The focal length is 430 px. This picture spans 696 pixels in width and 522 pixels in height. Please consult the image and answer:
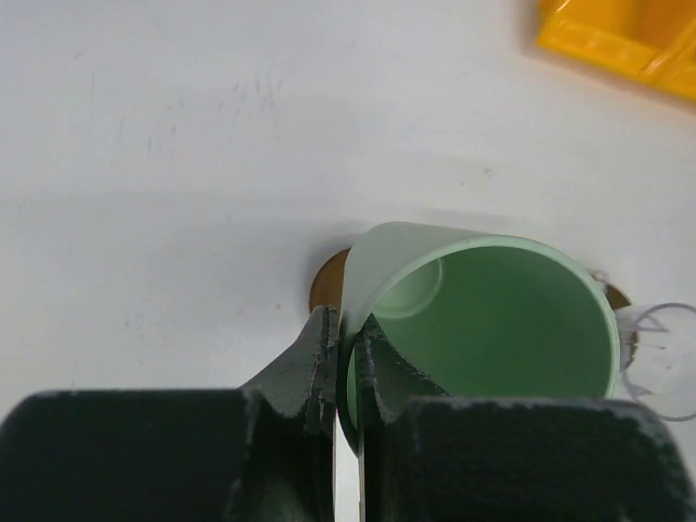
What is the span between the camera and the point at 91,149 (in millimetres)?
376

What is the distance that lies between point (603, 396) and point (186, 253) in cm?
33.9

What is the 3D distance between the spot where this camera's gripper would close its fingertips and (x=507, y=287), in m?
0.073

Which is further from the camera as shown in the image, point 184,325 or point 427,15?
point 427,15

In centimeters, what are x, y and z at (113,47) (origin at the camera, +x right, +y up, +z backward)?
(-21.2, 19.7, -38.0)

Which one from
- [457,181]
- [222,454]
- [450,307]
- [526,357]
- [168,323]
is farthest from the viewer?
[457,181]

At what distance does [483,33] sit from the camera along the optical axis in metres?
0.416

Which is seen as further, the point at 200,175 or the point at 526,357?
the point at 200,175

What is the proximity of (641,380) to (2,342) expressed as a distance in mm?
544

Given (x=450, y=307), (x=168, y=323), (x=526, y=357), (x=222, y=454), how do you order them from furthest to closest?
(x=168, y=323) > (x=450, y=307) > (x=526, y=357) > (x=222, y=454)

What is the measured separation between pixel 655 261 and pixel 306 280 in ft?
1.155

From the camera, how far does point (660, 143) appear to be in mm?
432

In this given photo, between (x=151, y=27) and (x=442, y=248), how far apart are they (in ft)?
1.295

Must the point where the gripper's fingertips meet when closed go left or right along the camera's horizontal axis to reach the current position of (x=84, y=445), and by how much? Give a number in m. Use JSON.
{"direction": "left", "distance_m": 0.020}

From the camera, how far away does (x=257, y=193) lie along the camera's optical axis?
0.389 m

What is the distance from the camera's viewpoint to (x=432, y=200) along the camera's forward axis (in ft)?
1.330

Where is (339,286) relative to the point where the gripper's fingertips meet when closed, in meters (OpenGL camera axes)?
(-0.007, 0.000, -0.216)

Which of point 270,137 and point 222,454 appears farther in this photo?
point 270,137

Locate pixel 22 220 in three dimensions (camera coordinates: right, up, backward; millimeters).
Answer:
(-285, 39, -368)

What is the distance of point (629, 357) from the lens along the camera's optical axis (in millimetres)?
367

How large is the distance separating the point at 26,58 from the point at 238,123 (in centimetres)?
19.2

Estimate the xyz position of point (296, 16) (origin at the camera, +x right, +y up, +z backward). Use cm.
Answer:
(-4.9, 23.4, -39.8)

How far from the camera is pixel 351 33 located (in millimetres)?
403

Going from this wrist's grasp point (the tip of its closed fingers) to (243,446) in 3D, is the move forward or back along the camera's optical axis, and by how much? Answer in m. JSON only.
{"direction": "back", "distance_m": 0.113}

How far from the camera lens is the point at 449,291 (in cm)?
22.7

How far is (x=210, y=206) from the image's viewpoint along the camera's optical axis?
38.4 cm

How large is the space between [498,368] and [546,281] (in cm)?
4.6
